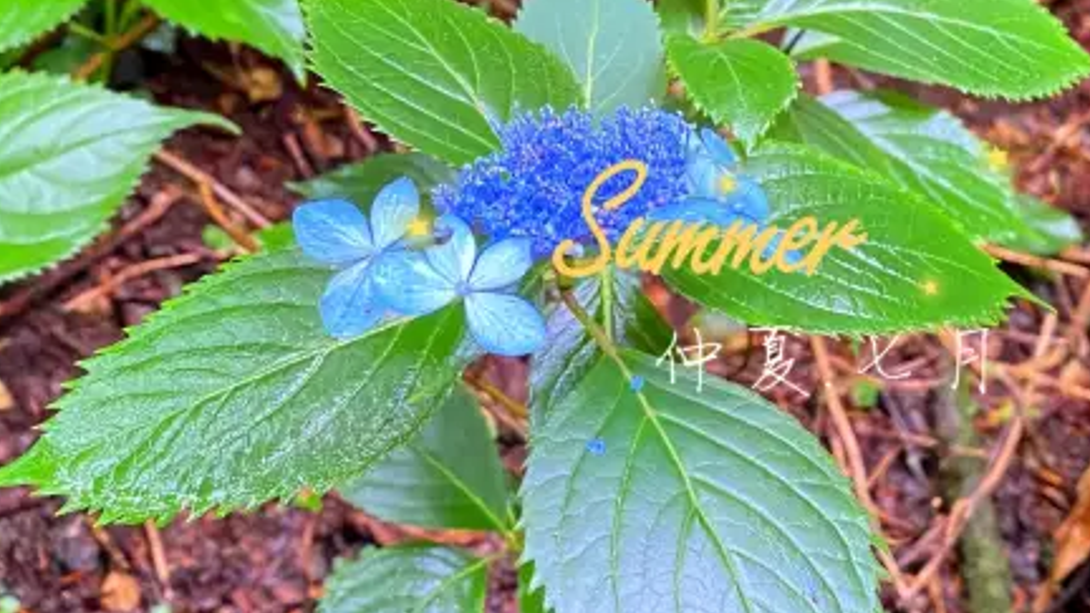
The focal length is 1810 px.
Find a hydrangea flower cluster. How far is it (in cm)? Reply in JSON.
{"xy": [508, 218], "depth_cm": 46.4}
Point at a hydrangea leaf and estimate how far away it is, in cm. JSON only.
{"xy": [238, 402], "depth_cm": 45.8}
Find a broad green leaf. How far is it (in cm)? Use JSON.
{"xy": [705, 571], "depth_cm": 45.2}
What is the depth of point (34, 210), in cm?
65.1
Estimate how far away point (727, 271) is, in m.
0.48
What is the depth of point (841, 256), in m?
0.48
